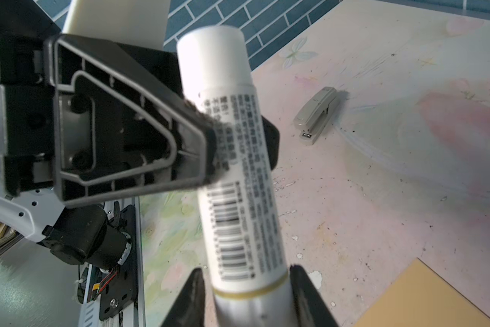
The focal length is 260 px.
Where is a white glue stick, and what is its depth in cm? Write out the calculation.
Location: (239, 209)
Opposite edges: (197, 195), (272, 182)
Size in pixels = √((272 - 197)² + (195 - 182)²) = 76 px
Physical size ≈ 2.4 cm
Distance = focal length · physical size / size in pixels = 260 · 2.4 / 76 = 8.2 cm
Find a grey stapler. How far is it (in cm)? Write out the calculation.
Location: (316, 114)
Opposite edges: (300, 137), (332, 87)
Size in pixels = √((332 - 300)² + (137 - 87)²) = 59 px
Physical size ≈ 10.0 cm
Distance = focal length · physical size / size in pixels = 260 · 10.0 / 59 = 44.1 cm
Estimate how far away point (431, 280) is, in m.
0.262
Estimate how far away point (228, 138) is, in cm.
7.6
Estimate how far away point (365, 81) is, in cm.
47.4
